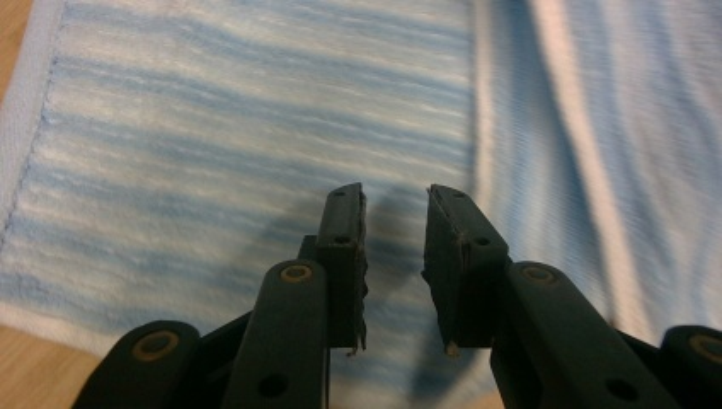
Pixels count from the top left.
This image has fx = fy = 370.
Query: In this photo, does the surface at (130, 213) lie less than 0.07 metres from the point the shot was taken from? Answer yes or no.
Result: no
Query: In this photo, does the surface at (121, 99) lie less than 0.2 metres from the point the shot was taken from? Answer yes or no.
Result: yes
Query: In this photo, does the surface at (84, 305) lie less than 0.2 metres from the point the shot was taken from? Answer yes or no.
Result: yes
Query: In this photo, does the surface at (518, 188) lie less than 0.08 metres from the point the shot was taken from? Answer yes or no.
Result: no
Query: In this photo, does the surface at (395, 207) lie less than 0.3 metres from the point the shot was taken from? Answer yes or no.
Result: yes
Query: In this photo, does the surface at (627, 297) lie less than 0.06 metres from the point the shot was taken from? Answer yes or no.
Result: no
